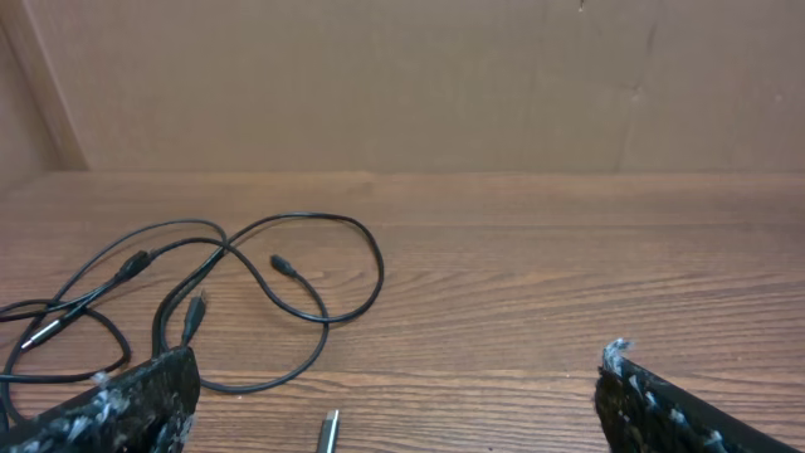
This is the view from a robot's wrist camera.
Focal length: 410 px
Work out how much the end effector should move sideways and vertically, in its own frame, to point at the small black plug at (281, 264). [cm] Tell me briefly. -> Move 12.0 centimetres to the left and 13.6 centimetres down.
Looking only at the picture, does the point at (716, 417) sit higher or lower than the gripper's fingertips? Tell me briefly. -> The point at (716, 417) is lower in the picture.
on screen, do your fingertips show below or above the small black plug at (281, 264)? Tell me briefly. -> In the 2D image, the fingertips are below the small black plug at (281, 264).
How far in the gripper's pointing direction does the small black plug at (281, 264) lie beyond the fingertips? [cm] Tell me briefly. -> I'd say 27.2 centimetres.
